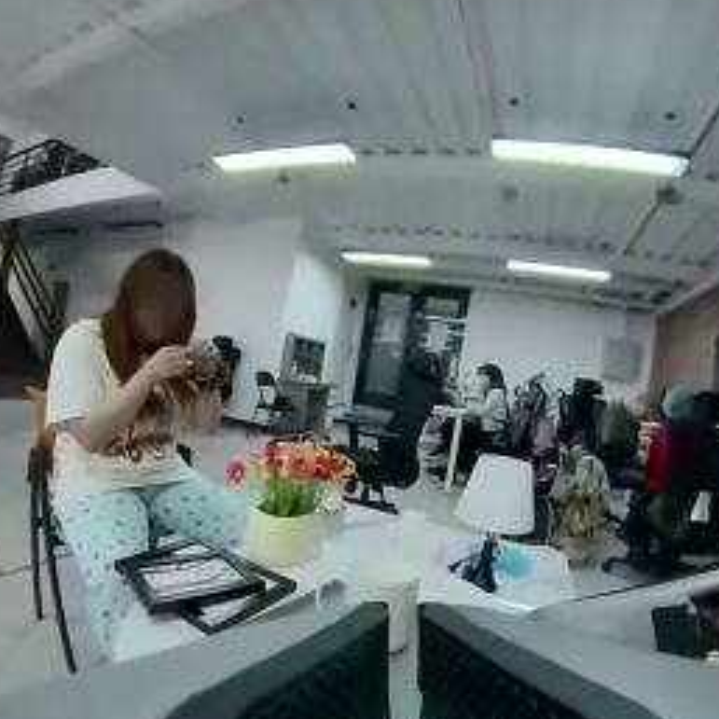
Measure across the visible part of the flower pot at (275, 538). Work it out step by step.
Actual span ≈ 11.4 cm
Edges: (245, 537), (320, 541)
Span in the image = sqrt((320 - 245)^2 + (541 - 537)^2) = 75 px
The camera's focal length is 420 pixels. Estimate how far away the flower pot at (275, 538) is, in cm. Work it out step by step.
Depth = focal length * actual span / span in the image = 420 * 11.4 / 75 = 63.8 cm
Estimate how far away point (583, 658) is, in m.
0.071
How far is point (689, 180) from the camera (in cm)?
275.7
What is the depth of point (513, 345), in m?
5.221
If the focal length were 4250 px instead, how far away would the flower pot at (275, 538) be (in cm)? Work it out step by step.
Depth = focal length * actual span / span in the image = 4250 * 11.4 / 75 = 646.0 cm
